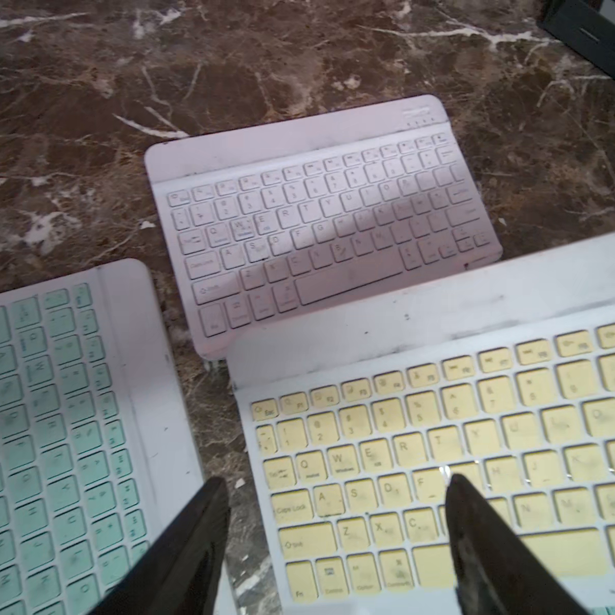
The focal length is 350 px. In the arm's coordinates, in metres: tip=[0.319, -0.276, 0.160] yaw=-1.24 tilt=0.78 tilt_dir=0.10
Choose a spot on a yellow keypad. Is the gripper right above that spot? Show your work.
Yellow keypad: pixel (532, 351)
Going straight down, the gripper lands at: (297, 454)
Gap right in the picture ≈ 0.098 m
Gap up in the picture ≈ 0.043 m
Picture right, in the arm's axes = (cos(yaw), sin(yaw)) = (cos(-1.24), sin(-1.24)) = (0.325, -0.946)
Picture up, in the arm's axes = (-sin(yaw), cos(yaw)) = (0.946, 0.325)
Move = gap right × picture right + gap up × picture up = 0.098 × (0.325, -0.946) + 0.043 × (0.946, 0.325) = (0.073, -0.079) m
Goal = tip + move = (0.319, -0.276) + (0.073, -0.079) = (0.392, -0.355) m
Length of the move = √(0.073² + (-0.079)²) = 0.108 m
Lined up (within 0.02 m)? 0.108 ≥ 0.02, so no
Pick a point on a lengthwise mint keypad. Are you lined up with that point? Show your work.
Lengthwise mint keypad: pixel (22, 438)
Going straight down, the gripper lands at: (297, 454)
Gap right in the picture ≈ -0.151 m
Gap up in the picture ≈ 0.006 m
Picture right, in the arm's axes = (cos(yaw), sin(yaw)) = (cos(-1.24), sin(-1.24)) = (0.325, -0.946)
Picture up, in the arm's axes = (-sin(yaw), cos(yaw)) = (0.946, 0.325)
Move = gap right × picture right + gap up × picture up = -0.151 × (0.325, -0.946) + 0.006 × (0.946, 0.325) = (-0.043, 0.145) m
Goal = tip + move = (0.319, -0.276) + (-0.043, 0.145) = (0.276, -0.131) m
Length of the move = √((-0.043)² + 0.145²) = 0.151 m
Lined up (within 0.02 m)? 0.151 ≥ 0.02, so no
